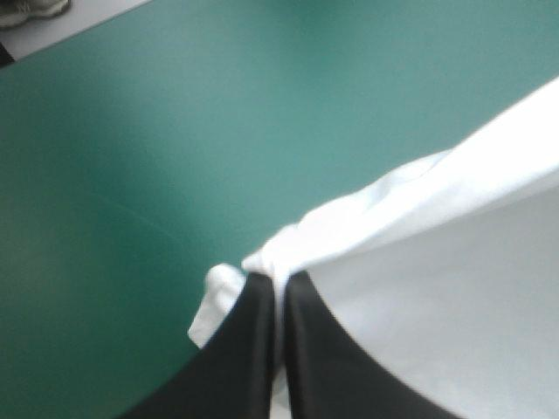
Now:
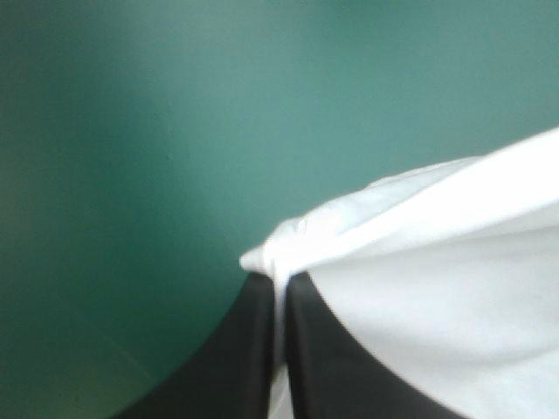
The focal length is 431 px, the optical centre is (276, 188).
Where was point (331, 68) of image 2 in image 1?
[257, 66]
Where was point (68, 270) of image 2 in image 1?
[121, 191]
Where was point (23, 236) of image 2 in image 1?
[93, 177]
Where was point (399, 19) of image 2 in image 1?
[293, 34]
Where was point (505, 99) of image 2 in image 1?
[357, 68]
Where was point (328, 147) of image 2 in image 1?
[259, 107]
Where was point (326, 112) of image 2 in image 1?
[256, 89]
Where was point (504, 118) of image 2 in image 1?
[358, 77]
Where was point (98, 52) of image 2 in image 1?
[123, 77]
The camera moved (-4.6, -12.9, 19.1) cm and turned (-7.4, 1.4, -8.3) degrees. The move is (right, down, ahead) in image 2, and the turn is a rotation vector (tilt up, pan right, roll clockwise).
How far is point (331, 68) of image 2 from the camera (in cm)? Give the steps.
Match in image 1: (257, 66)
Lens distortion: small
Without the rotation = (257, 66) rotated by (7.4, -1.4, 8.3) degrees = (268, 1)
Disparity in y = 1 − 68 = -67 px
Pixels from centre = 1 − 188 = -187 px
Depth = (focal length × move down − pixels from centre × move ahead) / disparity = (431 × (-12.9) − (-187) × 19.1) / (-67) = (-5559.9 − (-3571.7)) / (-67) = -1988.2 / (-67) = 29.7 cm
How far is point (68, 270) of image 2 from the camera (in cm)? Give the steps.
Match in image 1: (121, 191)
Lens distortion: small
Without the rotation = (121, 191) rotated by (7.4, -1.4, 8.3) degrees = (113, 111)
Disparity in y = 111 − 270 = -159 px
Pixels from centre = 111 − 188 = -77 px
Depth = (focal length × move down − pixels from centre × move ahead) / disparity = (431 × (-12.9) − (-77) × 19.1) / (-159) = (-5559.9 − (-1470.7)) / (-159) = -4089.2 / (-159) = 25.7 cm
